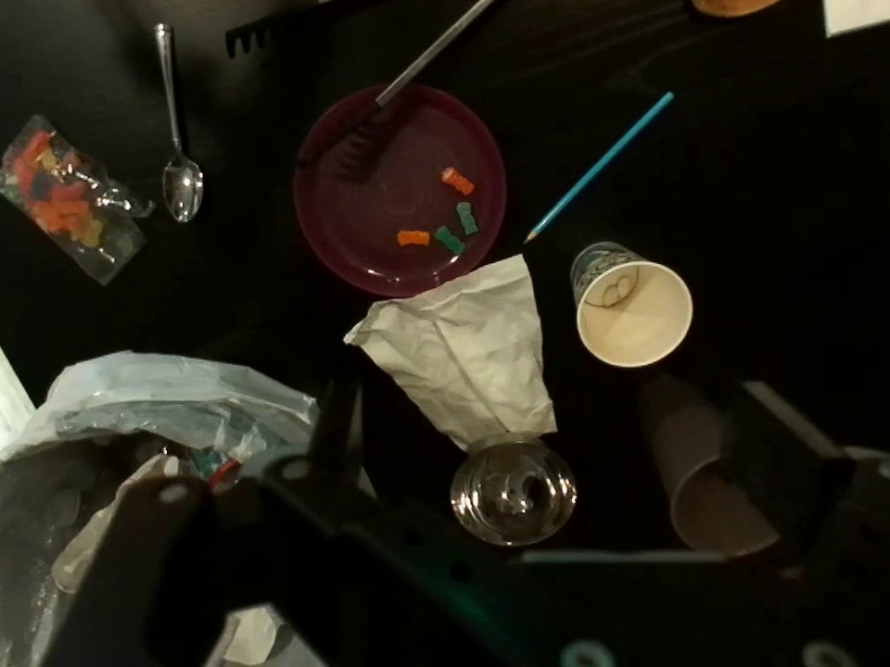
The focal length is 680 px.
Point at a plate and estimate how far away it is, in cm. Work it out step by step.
Position in the image: (384, 199)
Edges: (326, 264), (492, 138)
Apparent size = sqrt((492 - 326)**2 + (264 - 138)**2) = 208 px
Actual size ~ 18.6 cm
Depth = focal length * actual size / apparent size = 680 * 18.6 / 208 = 60.8 cm
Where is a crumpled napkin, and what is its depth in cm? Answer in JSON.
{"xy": [464, 353], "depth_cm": 66.0}
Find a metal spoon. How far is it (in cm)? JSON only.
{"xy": [183, 185], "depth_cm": 60.5}
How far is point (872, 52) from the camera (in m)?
0.56
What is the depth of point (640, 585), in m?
0.09
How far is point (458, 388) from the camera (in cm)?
68.2
